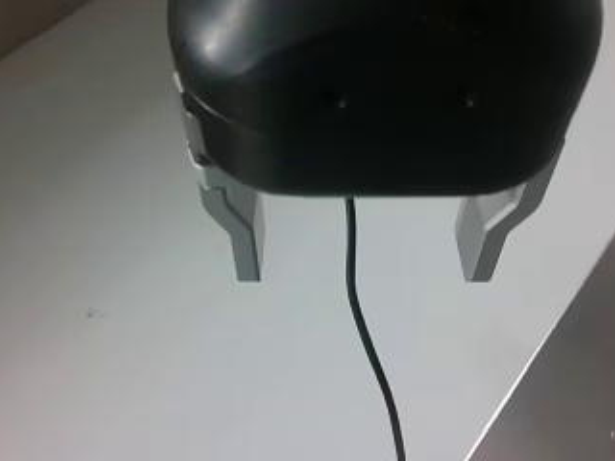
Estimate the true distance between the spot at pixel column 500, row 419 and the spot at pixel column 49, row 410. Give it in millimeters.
~1053 millimeters
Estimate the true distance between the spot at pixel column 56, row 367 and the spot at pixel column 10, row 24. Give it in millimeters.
~1393 millimeters
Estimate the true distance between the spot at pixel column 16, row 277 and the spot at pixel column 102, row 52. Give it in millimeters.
~911 millimeters
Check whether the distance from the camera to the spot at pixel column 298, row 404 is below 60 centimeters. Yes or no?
no
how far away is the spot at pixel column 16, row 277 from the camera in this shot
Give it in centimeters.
~136.5 centimeters
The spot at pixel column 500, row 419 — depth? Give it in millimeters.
~280 millimeters
